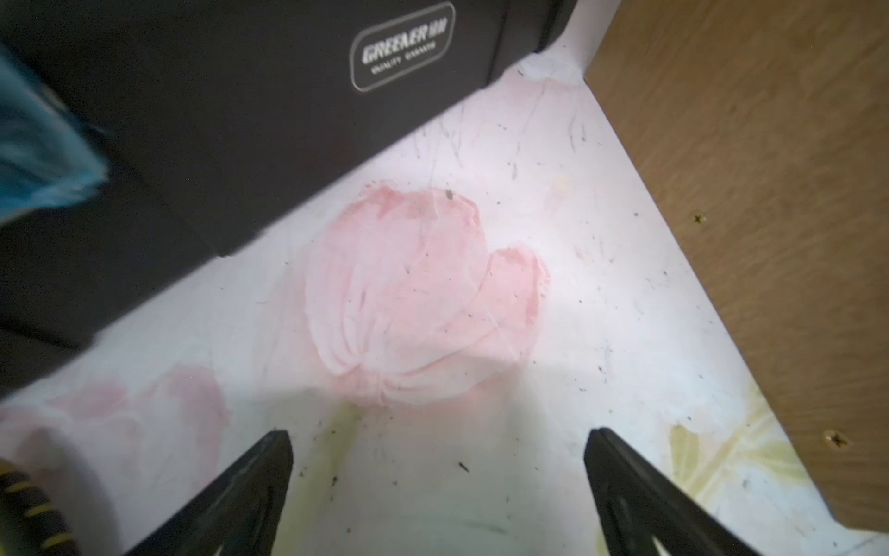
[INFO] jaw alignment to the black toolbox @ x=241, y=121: Left: 64 mm and up: 83 mm
